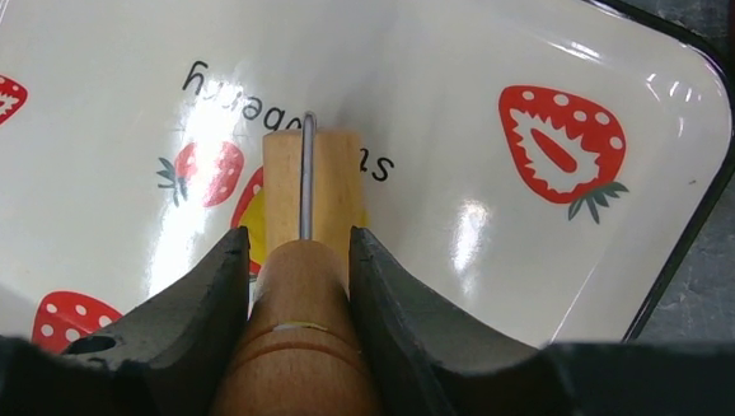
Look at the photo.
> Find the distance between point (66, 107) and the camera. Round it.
around 0.26 m
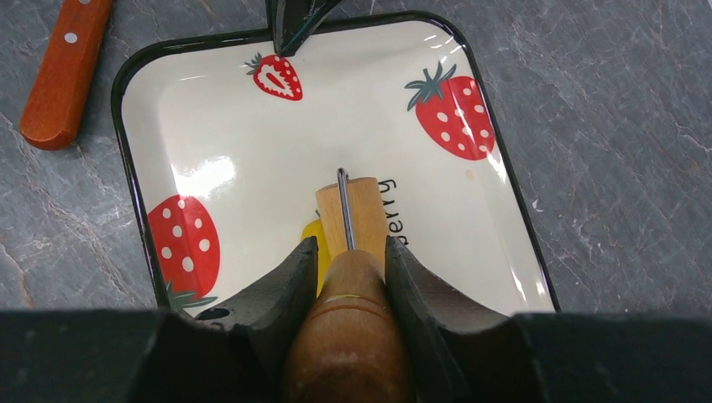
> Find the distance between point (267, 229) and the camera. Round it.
around 0.25 m
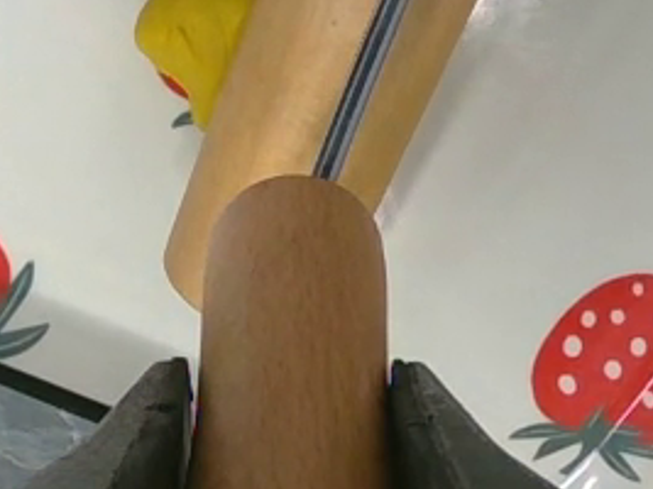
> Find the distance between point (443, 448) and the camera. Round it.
around 0.11 m
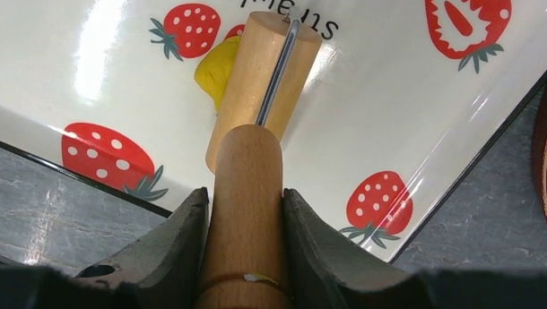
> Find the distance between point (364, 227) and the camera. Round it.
around 0.30 m
